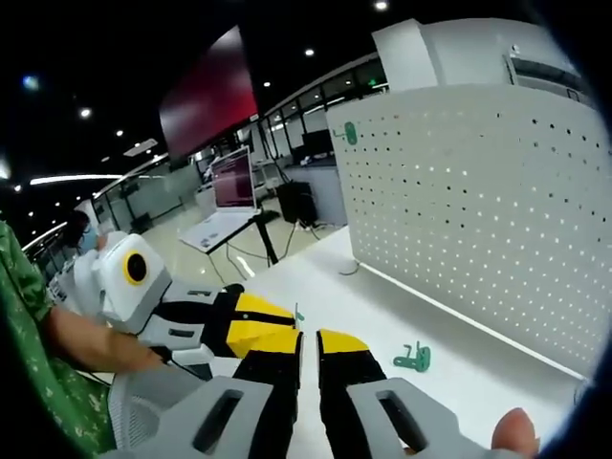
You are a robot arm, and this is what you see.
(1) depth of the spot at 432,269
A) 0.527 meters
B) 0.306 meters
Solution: B
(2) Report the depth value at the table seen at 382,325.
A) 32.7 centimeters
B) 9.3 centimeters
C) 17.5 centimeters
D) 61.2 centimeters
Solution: A
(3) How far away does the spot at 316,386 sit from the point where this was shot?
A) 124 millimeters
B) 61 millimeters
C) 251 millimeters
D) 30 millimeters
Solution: C
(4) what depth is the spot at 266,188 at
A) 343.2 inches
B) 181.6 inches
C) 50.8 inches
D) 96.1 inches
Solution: B
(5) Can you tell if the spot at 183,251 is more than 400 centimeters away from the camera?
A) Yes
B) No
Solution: B
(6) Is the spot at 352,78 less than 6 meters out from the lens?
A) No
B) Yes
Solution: B
